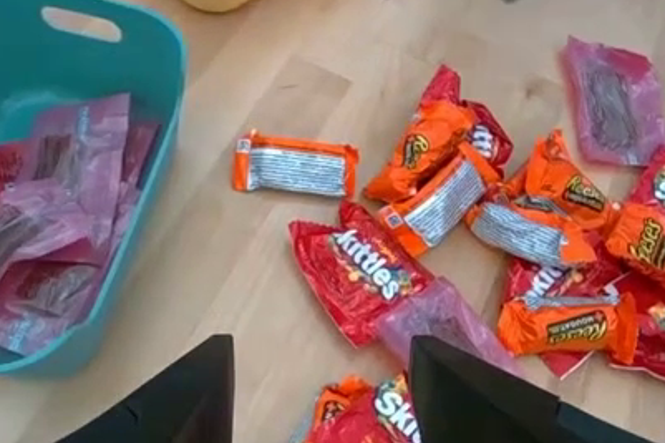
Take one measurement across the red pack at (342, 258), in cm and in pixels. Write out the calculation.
Physical size ~ 7.0 cm
Endpoints: (304, 221), (390, 306)
Size in pixels = sqrt((390 - 304)**2 + (306 - 221)**2) = 121 px
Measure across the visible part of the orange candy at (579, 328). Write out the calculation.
Physical size ~ 7.3 cm
Endpoints: (498, 328), (637, 328)
Size in pixels = 637 - 498 = 139 px
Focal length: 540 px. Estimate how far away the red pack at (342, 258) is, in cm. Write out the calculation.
Depth = focal length * physical size / size in pixels = 540 * 7.0 / 121 = 31.2 cm
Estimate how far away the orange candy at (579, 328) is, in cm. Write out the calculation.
Depth = focal length * physical size / size in pixels = 540 * 7.3 / 139 = 28.4 cm
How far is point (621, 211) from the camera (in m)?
0.337
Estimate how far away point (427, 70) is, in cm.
38.9
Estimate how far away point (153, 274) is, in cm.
31.3
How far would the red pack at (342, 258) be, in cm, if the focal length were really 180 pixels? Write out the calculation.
Depth = focal length * physical size / size in pixels = 180 * 7.0 / 121 = 10.4 cm
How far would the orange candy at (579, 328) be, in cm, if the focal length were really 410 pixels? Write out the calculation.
Depth = focal length * physical size / size in pixels = 410 * 7.3 / 139 = 21.5 cm
